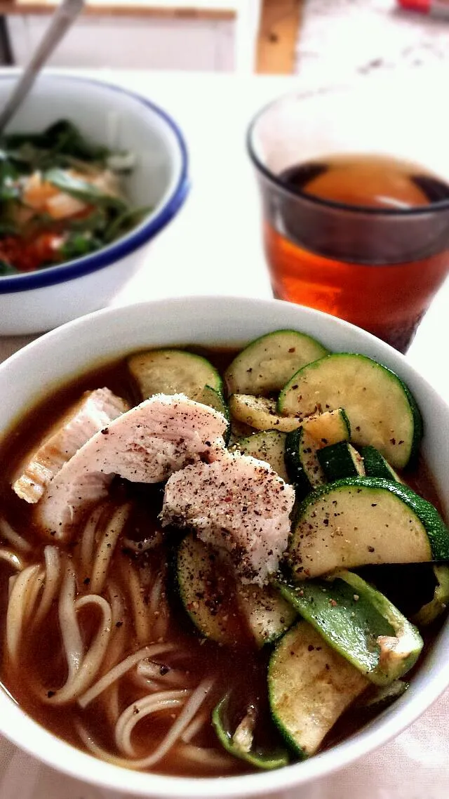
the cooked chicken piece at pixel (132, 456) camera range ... 37 cm
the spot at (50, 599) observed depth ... 37 cm
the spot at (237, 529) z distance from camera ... 35 cm
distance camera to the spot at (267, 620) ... 35 cm
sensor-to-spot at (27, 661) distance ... 35 cm
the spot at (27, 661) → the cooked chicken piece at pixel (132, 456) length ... 8 cm
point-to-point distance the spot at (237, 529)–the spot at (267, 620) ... 3 cm
